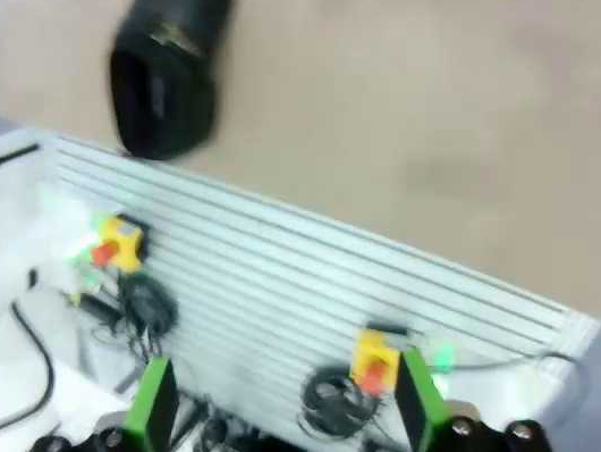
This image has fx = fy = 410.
- I'd like the distance from the camera to point (128, 240).
- ~26.5 inches
- Point (415, 210) is it farther from camera than point (379, 289)? Yes or no?
- No
- Tell me how far into the scene point (69, 39) sits, measured from the camera.
- ~17.1 inches
- Let me know the depth of point (113, 118).
- ~13.7 inches
- Is it point (357, 428) or point (563, 291) that's farther from the camera?
- Point (357, 428)
- Let me check the distance from point (415, 210) to point (113, 118).
- ~11.6 inches
